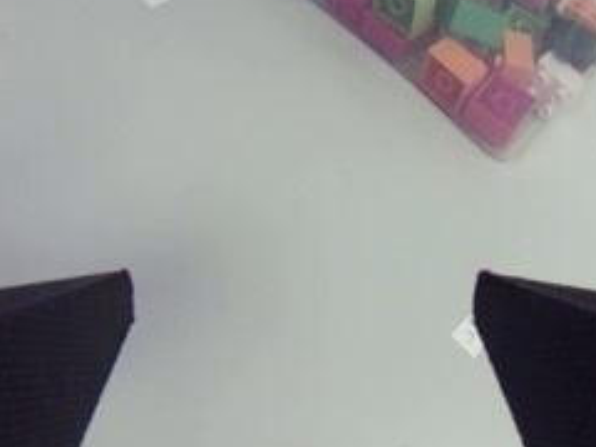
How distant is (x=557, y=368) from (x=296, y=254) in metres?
0.199

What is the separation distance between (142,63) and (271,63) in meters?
0.077

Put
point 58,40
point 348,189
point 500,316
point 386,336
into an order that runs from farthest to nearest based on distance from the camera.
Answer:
point 58,40
point 348,189
point 386,336
point 500,316

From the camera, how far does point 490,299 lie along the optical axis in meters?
0.100

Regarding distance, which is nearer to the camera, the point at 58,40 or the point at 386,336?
the point at 386,336

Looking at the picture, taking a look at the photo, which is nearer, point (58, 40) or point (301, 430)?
point (301, 430)

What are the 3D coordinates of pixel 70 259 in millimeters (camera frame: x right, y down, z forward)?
(-108, 20, 256)

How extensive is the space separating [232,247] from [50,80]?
5.93 inches

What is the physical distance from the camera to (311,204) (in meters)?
0.284

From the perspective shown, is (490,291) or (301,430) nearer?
(490,291)

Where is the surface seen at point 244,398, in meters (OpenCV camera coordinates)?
(-0.023, 0.076, 0.236)

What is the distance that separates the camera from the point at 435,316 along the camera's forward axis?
0.861 ft

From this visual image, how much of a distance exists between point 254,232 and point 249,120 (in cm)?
6.8

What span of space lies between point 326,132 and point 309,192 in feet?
0.130

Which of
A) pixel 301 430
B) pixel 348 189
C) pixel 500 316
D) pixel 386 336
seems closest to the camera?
pixel 500 316

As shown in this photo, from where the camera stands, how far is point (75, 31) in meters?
0.323

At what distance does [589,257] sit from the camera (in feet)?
0.938

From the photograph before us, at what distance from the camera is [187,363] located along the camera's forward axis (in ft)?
0.791

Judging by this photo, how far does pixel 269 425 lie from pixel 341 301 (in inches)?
2.64

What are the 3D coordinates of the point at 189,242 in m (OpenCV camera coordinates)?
(-0.051, 0.010, 0.267)

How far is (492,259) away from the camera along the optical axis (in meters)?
0.279

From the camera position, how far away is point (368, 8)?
30.9cm

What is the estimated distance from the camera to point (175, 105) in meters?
0.303
